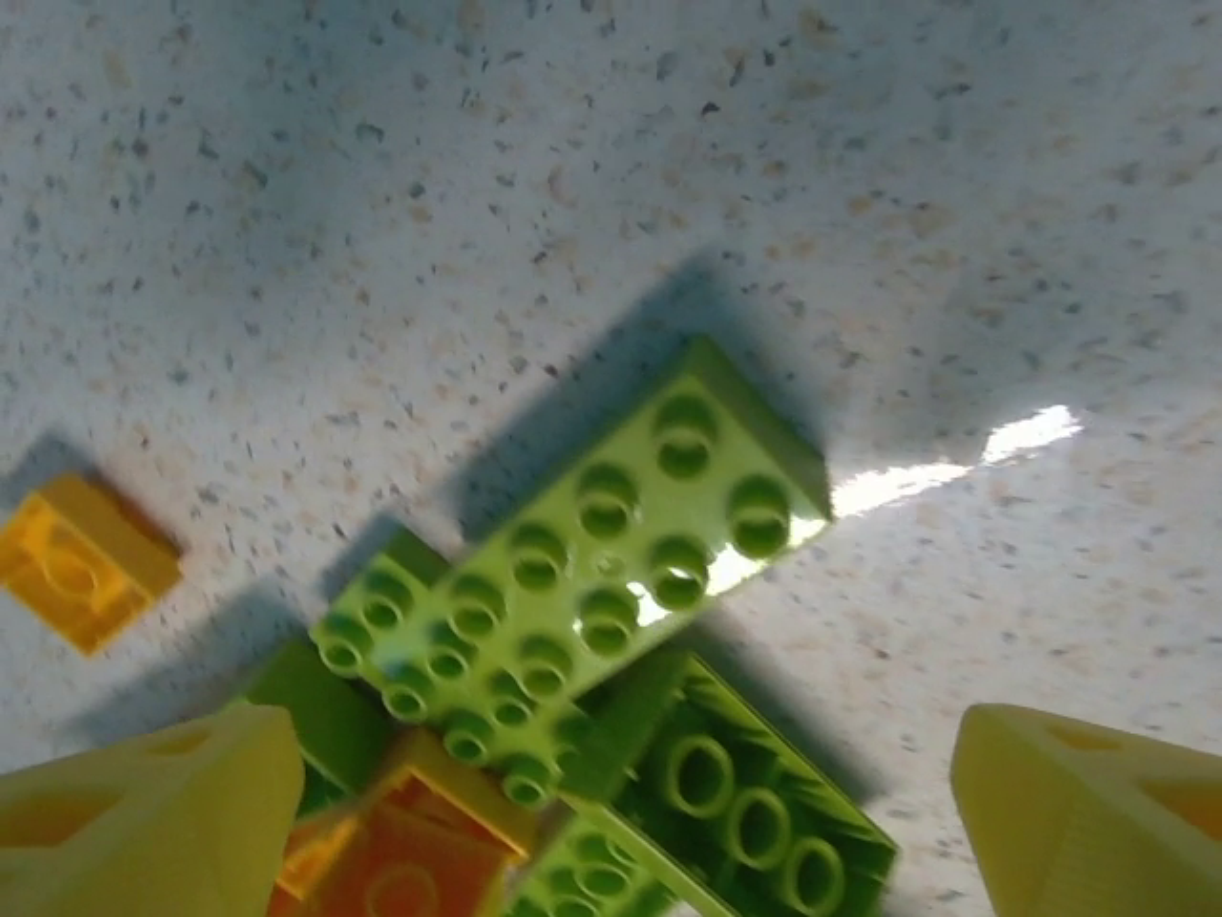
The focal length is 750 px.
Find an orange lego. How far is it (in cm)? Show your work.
Location: (86, 562)
Edge pixels: (23, 504), (139, 612)
Size in the image = √((139 - 23)² + (612 - 504)²) = 158 px
Real size ≈ 3.1 cm
Distance from the camera = focal length × real size / size in the image = 750 × 3.1 / 158 = 14.7 cm
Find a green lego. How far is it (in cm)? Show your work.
Location: (684, 778)
Edge pixels: (663, 882), (789, 746)
Size in the image = √((789 - 663)² + (882 - 746)²) = 185 px
Real size ≈ 3.4 cm
Distance from the camera = focal length × real size / size in the image = 750 × 3.4 / 185 = 13.8 cm
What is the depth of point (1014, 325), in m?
0.109
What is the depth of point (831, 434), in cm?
12.2
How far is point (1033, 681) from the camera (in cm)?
13.7
